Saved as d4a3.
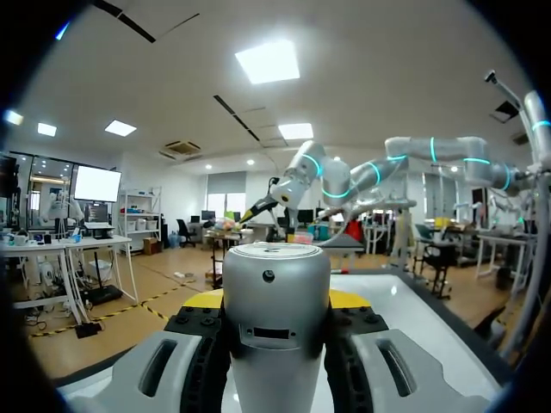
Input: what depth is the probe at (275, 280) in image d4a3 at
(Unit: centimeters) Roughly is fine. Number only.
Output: 7
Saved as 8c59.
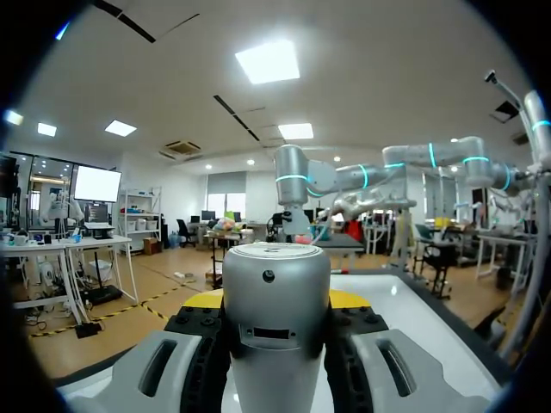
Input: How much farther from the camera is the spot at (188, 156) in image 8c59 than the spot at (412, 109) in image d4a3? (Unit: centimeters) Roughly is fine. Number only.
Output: 237
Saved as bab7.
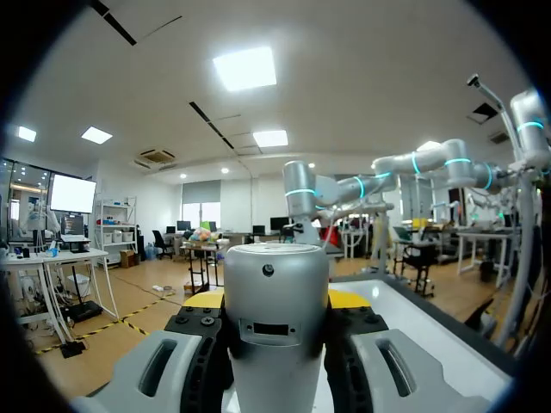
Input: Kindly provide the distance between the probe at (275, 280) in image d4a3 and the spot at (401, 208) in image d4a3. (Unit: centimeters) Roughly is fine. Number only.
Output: 224
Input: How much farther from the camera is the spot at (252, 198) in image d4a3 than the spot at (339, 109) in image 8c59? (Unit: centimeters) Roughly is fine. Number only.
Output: 284
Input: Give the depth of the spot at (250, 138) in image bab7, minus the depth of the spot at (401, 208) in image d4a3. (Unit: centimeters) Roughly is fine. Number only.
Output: 142
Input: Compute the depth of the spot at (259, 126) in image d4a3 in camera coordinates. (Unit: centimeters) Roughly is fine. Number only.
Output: 307
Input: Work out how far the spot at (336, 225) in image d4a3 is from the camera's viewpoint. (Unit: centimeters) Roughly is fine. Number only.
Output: 441
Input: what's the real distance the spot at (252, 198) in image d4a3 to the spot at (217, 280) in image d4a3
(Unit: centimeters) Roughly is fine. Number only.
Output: 319
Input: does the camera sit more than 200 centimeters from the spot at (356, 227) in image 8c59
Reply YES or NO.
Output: YES
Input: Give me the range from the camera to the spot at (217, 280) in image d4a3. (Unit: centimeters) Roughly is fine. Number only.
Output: 233
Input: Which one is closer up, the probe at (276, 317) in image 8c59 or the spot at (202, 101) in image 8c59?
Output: probe at (276, 317) in image 8c59
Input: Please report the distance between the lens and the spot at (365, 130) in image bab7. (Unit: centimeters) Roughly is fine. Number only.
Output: 279
